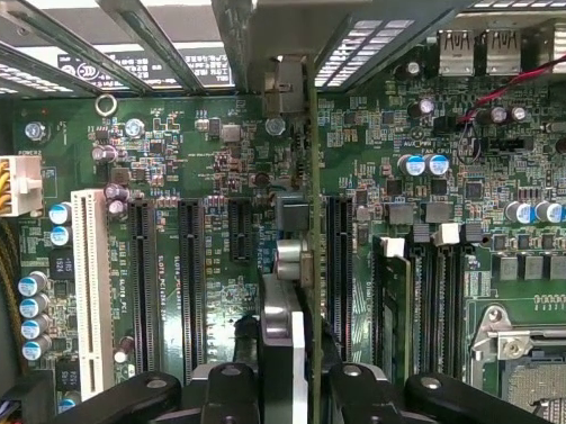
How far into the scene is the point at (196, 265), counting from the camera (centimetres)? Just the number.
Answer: 18.5
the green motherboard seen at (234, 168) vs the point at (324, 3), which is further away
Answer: green motherboard seen at (234, 168)
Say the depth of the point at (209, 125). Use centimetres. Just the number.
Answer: 18.0
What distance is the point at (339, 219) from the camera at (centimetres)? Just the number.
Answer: 18.0
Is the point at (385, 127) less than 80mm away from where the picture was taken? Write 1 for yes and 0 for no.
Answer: 0
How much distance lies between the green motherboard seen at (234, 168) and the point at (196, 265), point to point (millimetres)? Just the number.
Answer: 44
